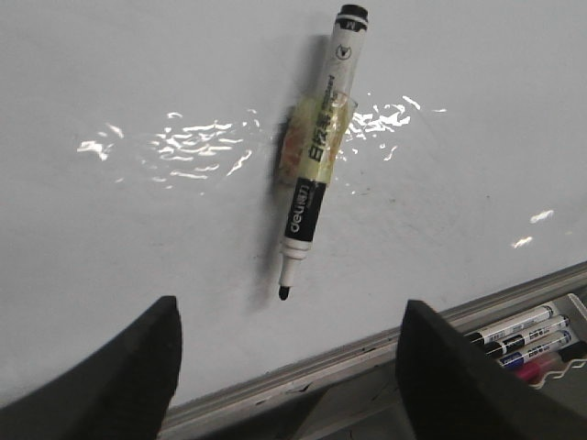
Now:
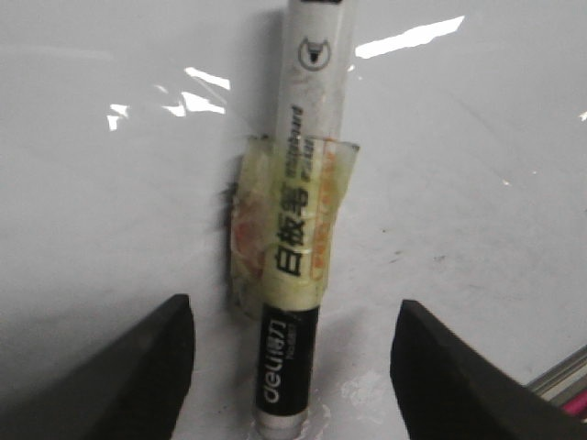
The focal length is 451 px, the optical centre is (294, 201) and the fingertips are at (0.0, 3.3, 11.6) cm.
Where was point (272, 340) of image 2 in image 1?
[300, 196]
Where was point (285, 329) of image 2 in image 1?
[308, 190]
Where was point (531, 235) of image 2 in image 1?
[450, 202]
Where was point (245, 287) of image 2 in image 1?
[287, 171]
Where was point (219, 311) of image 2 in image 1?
[266, 193]
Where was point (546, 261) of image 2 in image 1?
[459, 224]
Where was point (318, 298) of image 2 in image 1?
[327, 178]
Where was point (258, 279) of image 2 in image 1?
[296, 164]
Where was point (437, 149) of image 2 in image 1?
[397, 131]
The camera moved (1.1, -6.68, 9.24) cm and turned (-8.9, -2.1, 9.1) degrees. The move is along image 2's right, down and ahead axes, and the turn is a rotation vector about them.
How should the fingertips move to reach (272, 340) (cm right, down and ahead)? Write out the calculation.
In image 1: (300, 196)
Lens distortion: small
With the camera's turn undone = (300, 196) rotated by (8.9, 2.1, -9.1) degrees = (310, 123)
Shift in y = 123 − 340 = -217 px
Pixels from centre = 123 − 201 = -78 px
Depth = (focal length × move down − pixels from centre × move ahead) ÷ shift = (451 × (-6.68) − (-78) × 9.24) ÷ (-217) = (-3012.68 − (-720.72)) ÷ (-217) = -2291.96 ÷ (-217) = 10.6 cm
Right of the camera = (x − centre x) × depth ÷ focal length = (272 − 294) × 10.6 ÷ 451 = -0.5 cm
Down from the camera = (y − centre y) × depth ÷ focal length = (340 − 201) × 10.6 ÷ 451 = 3.3 cm
Offset = (right, down, depth) − fingertips = (-0.5, 3.3, 10.6) − (0.0, 3.3, 11.6) = (-0.5, 0.0, -1.0) cm
Would the fingertips close on that exact spot? yes
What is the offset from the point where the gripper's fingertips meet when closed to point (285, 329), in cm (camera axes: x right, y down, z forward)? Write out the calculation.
In image 1: (308, 190)
Lens distortion: small
With the camera's turn undone = (308, 190) rotated by (8.9, 2.1, -9.1) degrees = (317, 116)
Shift in y = 116 − 329 = -213 px
Pixels from centre = 116 − 201 = -85 px
Depth = (focal length × move down − pixels from centre × move ahead) ÷ shift = (451 × (-6.68) − (-85) × 9.24) ÷ (-213) = (-3012.68 − (-785.4)) ÷ (-213) = -2227.28 ÷ (-213) = 10.5 cm
Right of the camera = (x − centre x) × depth ÷ focal length = (285 − 294) × 10.5 ÷ 451 = -0.2 cm
Down from the camera = (y − centre y) × depth ÷ focal length = (329 − 201) × 10.5 ÷ 451 = 3.0 cm
Offset = (right, down, depth) − fingertips = (-0.2, 3.0, 10.5) − (0.0, 3.3, 11.6) = (-0.2, -0.3, -1.1) cm
Would the fingertips close on that exact spot? yes
